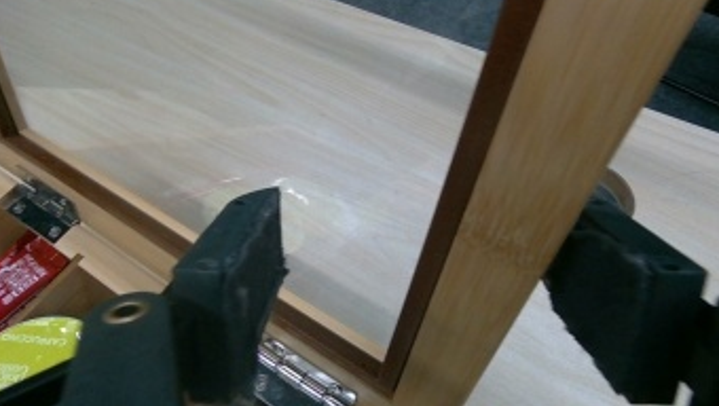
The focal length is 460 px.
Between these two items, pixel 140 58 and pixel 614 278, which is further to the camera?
pixel 140 58

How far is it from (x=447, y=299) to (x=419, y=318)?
12 mm

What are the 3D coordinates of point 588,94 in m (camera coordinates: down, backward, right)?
(-0.016, -0.065, 0.033)

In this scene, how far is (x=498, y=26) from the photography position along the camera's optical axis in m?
0.067

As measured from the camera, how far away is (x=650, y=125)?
29.1 cm

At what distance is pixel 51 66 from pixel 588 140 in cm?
40.3

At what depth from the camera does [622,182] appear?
27.2cm

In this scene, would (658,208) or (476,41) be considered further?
(476,41)

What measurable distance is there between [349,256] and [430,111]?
118 millimetres

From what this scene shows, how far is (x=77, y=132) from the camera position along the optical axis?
31.6cm

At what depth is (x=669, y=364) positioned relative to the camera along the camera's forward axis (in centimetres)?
7.1

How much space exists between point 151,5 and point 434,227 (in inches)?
15.23

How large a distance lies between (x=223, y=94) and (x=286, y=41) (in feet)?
0.221

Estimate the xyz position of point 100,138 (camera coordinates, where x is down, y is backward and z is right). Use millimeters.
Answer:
(-44, -311, -174)

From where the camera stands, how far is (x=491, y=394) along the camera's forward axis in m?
0.218

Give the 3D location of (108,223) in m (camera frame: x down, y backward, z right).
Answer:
(0.008, -0.179, -0.096)

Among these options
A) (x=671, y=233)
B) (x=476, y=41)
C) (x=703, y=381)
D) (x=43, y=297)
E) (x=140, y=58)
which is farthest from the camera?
(x=476, y=41)

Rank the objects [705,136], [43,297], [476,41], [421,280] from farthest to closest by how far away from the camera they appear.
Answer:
[476,41] → [705,136] → [43,297] → [421,280]

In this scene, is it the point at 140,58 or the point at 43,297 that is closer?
the point at 43,297

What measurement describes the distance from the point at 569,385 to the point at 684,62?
50.76 inches

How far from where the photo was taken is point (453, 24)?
127.8 centimetres

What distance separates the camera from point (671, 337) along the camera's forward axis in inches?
2.71

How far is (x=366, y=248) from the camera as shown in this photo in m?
0.259
